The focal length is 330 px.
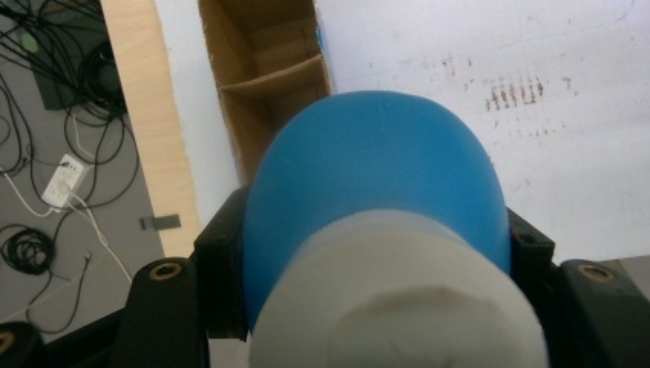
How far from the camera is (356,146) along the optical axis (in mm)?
91

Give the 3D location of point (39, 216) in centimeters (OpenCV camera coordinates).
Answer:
(-109.3, 12.2, 126.2)

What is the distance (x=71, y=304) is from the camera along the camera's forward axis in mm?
1310

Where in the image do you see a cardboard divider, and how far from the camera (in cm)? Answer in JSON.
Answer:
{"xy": [273, 78], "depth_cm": 29.5}

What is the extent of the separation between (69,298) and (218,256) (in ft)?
5.317

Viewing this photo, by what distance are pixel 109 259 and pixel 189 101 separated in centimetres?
108.5

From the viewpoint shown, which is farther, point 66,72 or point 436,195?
point 66,72

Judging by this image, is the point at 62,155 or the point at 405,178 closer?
the point at 405,178

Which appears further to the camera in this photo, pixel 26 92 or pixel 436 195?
pixel 26 92

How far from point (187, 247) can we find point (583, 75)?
59.9cm

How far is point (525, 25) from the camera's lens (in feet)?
1.356

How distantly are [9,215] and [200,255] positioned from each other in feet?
5.502

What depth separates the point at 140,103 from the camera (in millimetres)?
494

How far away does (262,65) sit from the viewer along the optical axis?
1.460 feet

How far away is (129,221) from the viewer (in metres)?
1.225

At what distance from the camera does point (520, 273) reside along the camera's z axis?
0.299ft

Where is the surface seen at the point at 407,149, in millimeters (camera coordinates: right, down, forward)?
(22, -10, 90)

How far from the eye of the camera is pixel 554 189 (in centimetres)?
43.7
